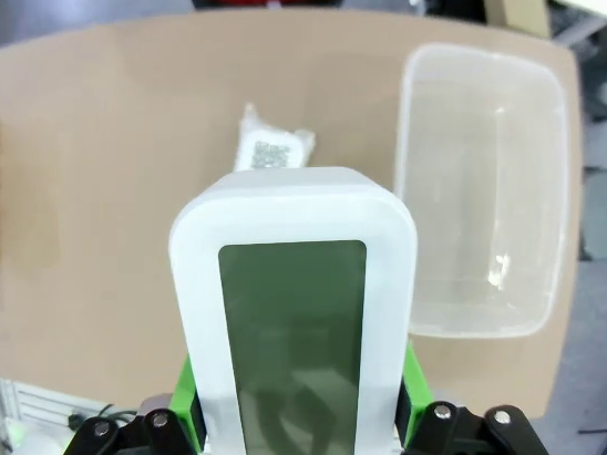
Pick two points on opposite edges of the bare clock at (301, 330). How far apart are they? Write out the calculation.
Physical span ≈ 6.1 cm
Opposite edges: (185, 333), (406, 328)
Span in pixels = √((406 - 185)² + (333 - 328)²) = 221 px
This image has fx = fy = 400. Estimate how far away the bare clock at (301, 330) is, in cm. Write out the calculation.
Depth = focal length · physical span / span in pixels = 400 · 6.1 / 221 = 11.0 cm
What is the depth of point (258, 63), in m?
0.50
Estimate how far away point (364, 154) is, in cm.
51.0
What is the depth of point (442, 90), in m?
0.49
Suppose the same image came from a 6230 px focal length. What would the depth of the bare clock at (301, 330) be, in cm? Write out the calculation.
Depth = focal length · physical span / span in pixels = 6230 · 6.1 / 221 = 172.0 cm
